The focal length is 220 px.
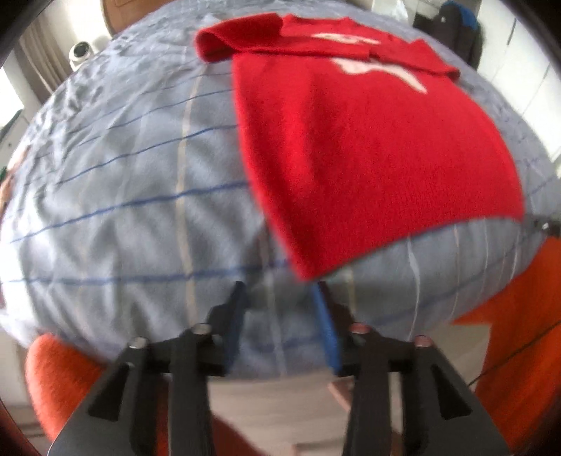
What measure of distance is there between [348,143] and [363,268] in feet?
0.259

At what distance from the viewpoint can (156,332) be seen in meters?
0.107

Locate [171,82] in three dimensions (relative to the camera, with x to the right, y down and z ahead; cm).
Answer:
(-11.8, -16.5, 17.6)

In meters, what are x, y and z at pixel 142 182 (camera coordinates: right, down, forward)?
(-0.093, -0.034, 0.125)

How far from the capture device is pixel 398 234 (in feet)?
0.389

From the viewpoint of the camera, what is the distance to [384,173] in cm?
12.4

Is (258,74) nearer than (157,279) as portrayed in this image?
No

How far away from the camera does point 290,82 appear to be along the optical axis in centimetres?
15.0

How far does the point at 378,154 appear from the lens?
0.418ft

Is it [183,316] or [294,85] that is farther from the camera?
[294,85]

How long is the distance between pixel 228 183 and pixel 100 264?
10.5 cm

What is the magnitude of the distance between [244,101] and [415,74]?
238mm

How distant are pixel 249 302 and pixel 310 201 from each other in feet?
0.213

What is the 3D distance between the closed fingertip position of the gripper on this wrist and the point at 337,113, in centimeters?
12.7

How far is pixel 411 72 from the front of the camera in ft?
0.609

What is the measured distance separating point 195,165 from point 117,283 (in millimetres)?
93

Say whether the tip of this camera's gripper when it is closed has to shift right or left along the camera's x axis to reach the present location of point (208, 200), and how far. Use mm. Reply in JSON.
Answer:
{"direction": "left", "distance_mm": 40}

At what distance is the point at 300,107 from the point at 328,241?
97mm

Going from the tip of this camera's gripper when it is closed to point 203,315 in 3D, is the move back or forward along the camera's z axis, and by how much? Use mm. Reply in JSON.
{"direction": "back", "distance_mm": 20}

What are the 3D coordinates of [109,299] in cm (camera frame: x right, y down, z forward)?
(-11.1, 4.4, 10.5)

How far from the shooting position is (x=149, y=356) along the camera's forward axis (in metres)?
0.062

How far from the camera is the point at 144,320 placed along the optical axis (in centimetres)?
10.7

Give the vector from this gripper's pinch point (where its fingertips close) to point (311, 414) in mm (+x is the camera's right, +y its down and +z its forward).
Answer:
(78, 394, 241)

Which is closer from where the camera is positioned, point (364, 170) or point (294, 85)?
point (364, 170)

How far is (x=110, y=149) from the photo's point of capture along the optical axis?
0.138 m
